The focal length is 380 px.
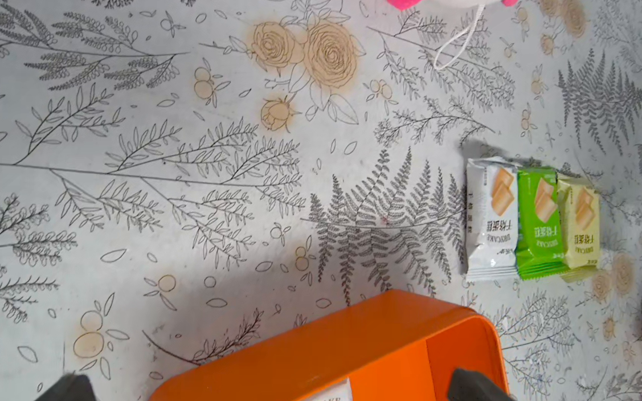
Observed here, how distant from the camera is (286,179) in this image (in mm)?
227

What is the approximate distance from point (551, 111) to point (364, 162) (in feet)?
0.707

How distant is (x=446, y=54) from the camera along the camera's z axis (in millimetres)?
303

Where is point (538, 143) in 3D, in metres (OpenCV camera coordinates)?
(0.183, -0.048, 0.362)

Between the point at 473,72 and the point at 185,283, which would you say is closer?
the point at 185,283

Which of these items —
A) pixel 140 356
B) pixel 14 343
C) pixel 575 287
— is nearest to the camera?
pixel 14 343

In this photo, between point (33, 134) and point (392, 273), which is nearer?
point (33, 134)

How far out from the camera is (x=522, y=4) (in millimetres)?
357

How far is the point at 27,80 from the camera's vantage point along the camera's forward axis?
15.4cm

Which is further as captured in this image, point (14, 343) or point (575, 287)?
point (575, 287)

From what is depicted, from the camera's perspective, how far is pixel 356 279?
0.831 feet

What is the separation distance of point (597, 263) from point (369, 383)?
0.807 ft

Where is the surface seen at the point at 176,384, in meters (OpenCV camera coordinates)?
(-0.070, 0.082, 0.183)

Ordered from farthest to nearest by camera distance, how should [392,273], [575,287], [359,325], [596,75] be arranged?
1. [596,75]
2. [575,287]
3. [392,273]
4. [359,325]

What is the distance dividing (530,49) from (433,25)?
0.382 feet

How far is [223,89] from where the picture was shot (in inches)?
8.08

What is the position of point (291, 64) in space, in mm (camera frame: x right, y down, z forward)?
(-19, -78, 229)

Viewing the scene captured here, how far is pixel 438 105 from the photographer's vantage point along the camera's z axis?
0.297m

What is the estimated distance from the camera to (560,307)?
37.1 centimetres

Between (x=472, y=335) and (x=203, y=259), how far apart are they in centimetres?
15.9

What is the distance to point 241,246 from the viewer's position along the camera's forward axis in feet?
0.692

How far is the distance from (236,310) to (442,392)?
0.153 metres

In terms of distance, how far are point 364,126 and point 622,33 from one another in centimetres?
36.5
